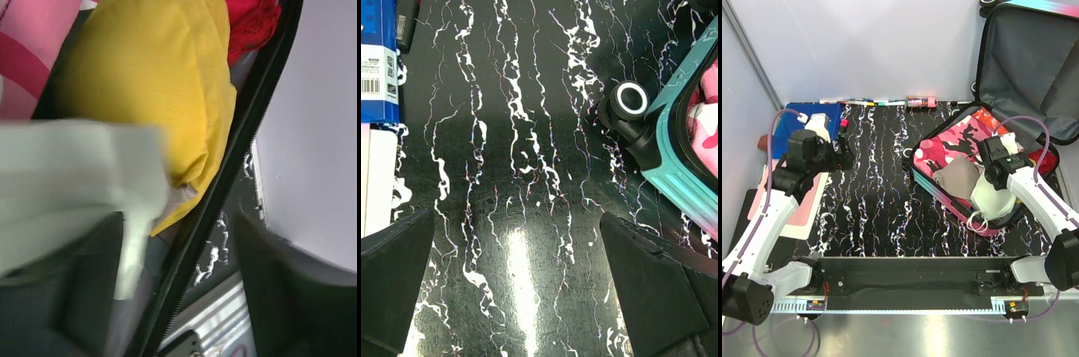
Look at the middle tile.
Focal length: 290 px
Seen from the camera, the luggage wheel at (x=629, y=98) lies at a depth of 39.3 centimetres.
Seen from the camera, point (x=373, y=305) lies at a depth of 8.5 centimetres.
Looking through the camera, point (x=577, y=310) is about 37.6 centimetres away.
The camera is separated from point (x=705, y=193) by 35.2 centimetres.
